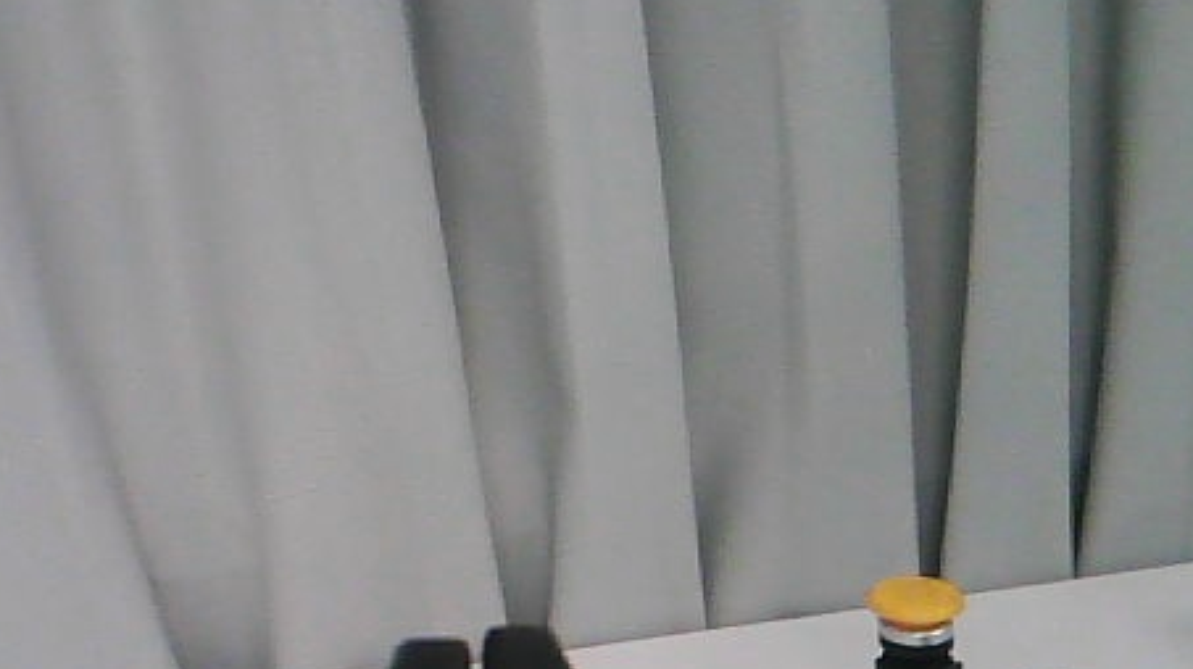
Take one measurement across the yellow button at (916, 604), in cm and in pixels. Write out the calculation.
Real size ≈ 3.6 cm
Edges: (867, 604), (962, 604)
Size in the image = 962 - 867 = 95 px
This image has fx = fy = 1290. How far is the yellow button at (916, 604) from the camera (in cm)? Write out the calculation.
Distance from the camera = focal length * real size / size in the image = 1290 * 3.6 / 95 = 48.9 cm
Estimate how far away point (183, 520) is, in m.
0.66
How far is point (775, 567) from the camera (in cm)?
68.5
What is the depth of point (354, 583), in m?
0.66
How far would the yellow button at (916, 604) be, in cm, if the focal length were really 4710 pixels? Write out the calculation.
Distance from the camera = focal length * real size / size in the image = 4710 * 3.6 / 95 = 178.5 cm
